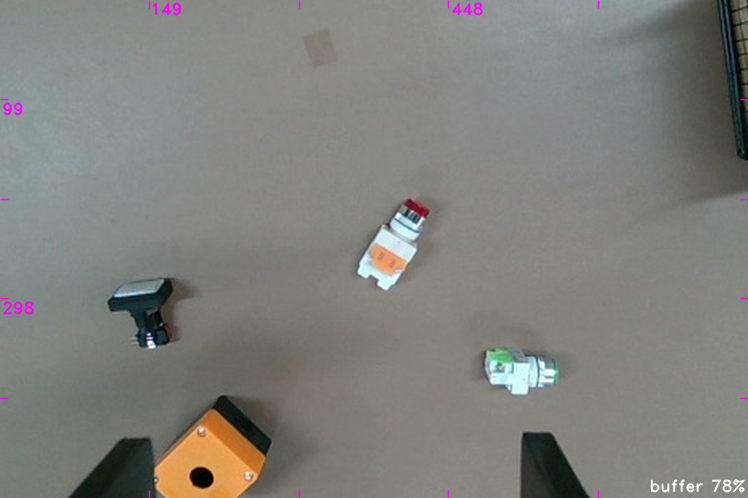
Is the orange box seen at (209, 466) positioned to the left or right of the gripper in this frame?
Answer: Left.
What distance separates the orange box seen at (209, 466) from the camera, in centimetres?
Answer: Approximately 55.7 centimetres.
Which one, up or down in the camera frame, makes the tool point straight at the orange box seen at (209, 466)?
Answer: Down.
